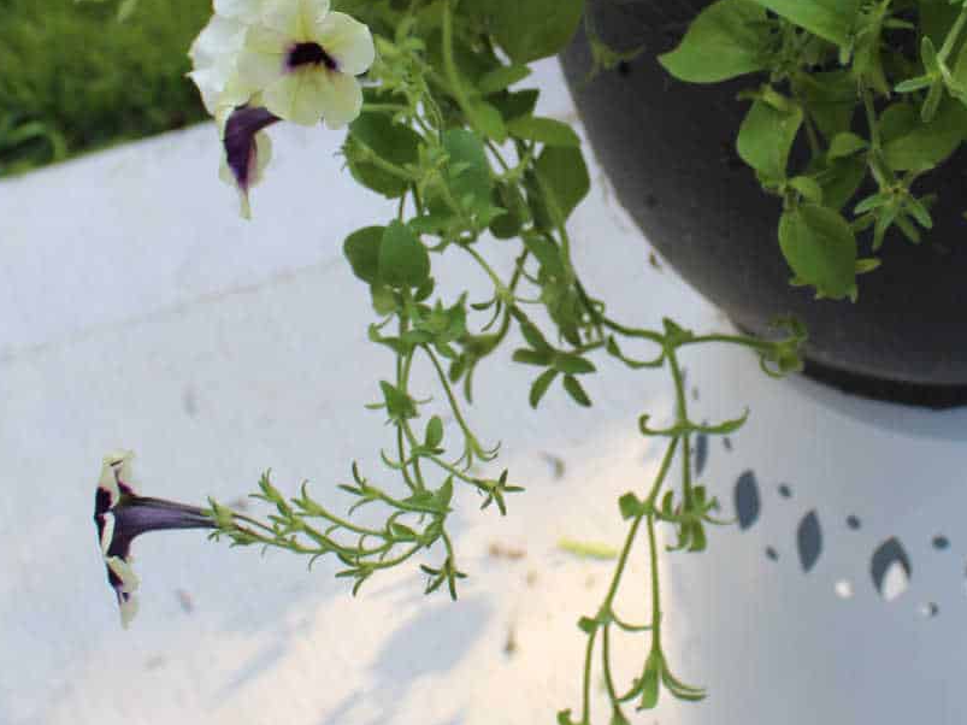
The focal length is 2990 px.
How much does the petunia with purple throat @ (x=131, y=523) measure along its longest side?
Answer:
6.5 cm.
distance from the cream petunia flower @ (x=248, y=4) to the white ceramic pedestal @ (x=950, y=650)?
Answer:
50.5 cm.
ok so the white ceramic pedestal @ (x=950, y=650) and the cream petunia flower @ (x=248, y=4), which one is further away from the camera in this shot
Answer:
The white ceramic pedestal.
